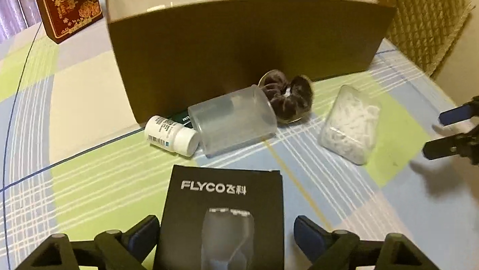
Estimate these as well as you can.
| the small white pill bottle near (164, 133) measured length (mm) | 53 |
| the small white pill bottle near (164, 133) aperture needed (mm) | 27 |
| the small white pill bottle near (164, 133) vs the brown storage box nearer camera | brown storage box |
